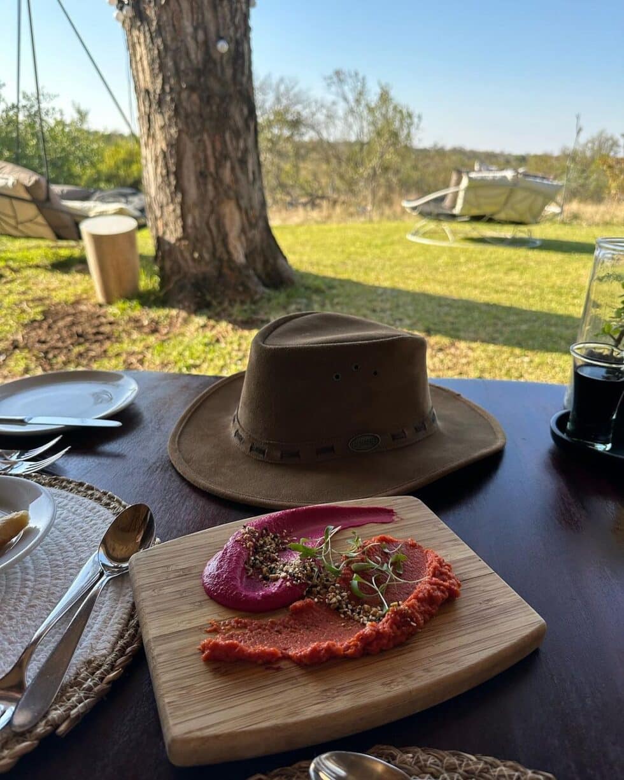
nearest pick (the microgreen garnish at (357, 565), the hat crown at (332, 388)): The microgreen garnish.
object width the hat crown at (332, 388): 17.5 cm.
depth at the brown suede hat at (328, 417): 67.4 cm.
